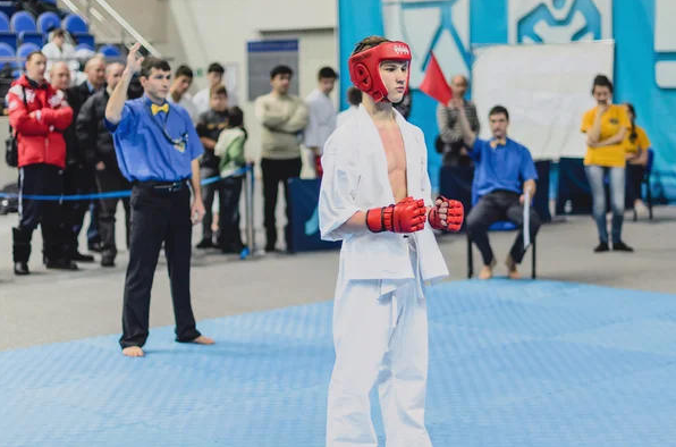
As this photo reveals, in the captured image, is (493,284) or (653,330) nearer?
(653,330)

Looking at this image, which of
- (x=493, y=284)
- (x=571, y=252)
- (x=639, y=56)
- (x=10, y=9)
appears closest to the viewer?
(x=493, y=284)

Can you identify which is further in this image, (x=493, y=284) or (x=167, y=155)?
(x=493, y=284)

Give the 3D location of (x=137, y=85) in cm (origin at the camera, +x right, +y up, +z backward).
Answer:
(-195, 135, -1018)

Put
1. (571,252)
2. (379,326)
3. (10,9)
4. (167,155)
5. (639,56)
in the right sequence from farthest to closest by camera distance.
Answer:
(10,9), (639,56), (571,252), (167,155), (379,326)

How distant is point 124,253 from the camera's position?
1113cm

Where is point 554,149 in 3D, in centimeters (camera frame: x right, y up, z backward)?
(340, 117, -1641)

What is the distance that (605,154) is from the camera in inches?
424

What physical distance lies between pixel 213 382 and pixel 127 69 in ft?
6.18

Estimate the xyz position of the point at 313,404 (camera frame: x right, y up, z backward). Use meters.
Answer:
(-0.13, -0.93, -5.36)

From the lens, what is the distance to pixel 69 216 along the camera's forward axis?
33.4 ft

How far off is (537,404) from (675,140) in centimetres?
1086

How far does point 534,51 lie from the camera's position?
16342mm

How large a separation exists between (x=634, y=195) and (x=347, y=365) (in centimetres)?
1086

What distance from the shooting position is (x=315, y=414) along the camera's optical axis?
516 cm

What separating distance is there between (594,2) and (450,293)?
8.65 metres

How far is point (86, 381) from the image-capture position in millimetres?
5915

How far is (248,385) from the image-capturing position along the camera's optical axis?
5.81m

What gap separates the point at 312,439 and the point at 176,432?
2.18 ft

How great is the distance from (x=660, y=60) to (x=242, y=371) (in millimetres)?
11019

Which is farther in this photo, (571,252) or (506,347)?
(571,252)

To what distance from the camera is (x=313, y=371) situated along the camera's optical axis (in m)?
6.10

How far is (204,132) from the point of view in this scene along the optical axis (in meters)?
10.9
